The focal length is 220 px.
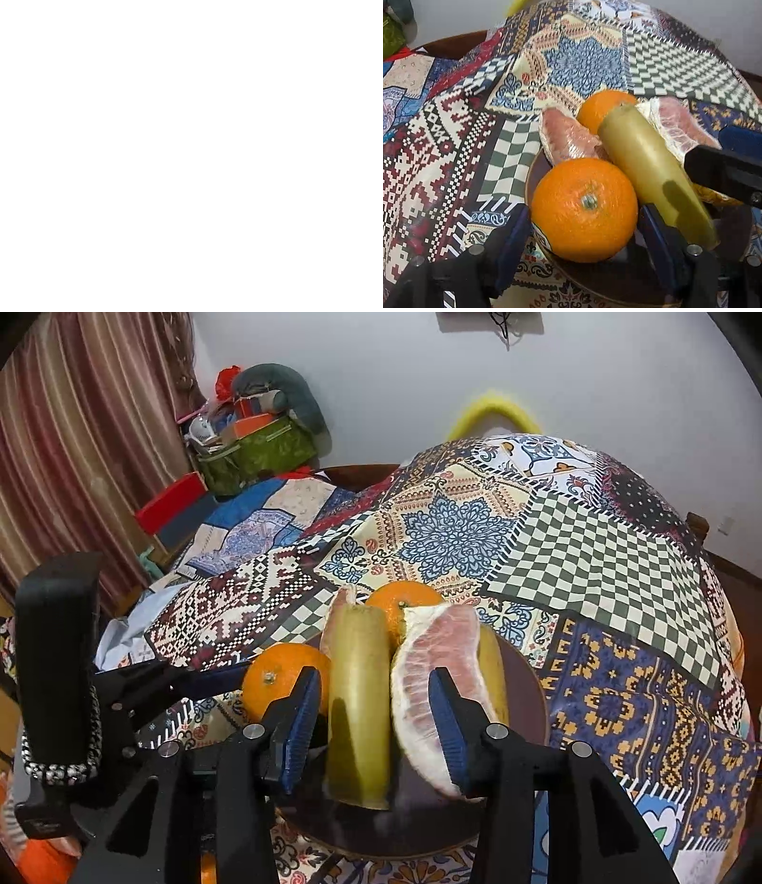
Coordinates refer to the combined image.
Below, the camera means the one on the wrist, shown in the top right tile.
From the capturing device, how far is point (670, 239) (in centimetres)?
7.8

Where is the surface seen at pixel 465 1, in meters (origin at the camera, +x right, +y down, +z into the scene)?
(-0.644, -0.883, 0.910)

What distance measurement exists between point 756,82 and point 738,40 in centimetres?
61.3

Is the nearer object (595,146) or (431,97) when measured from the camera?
(595,146)

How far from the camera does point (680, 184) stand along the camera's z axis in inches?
4.65

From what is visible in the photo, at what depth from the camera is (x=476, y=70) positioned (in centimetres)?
30.9

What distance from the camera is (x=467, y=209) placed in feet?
0.468

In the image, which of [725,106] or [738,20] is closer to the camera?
[725,106]

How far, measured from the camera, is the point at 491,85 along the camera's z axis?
0.734 ft

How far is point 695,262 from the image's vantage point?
6.2 cm

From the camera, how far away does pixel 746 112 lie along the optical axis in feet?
0.810

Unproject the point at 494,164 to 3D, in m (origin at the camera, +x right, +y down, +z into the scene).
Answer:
(-0.066, 0.009, 0.175)

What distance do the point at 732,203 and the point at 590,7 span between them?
0.398 meters

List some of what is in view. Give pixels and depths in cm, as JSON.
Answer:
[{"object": "small orange", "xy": [604, 105], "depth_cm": 17.0}, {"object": "large orange", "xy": [584, 209], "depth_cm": 10.3}, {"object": "dark brown plate", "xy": [621, 287], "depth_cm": 10.7}]

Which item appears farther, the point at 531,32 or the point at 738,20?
the point at 738,20

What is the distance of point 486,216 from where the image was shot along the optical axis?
0.460ft

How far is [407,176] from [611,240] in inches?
6.76

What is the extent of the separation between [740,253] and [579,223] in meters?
0.122
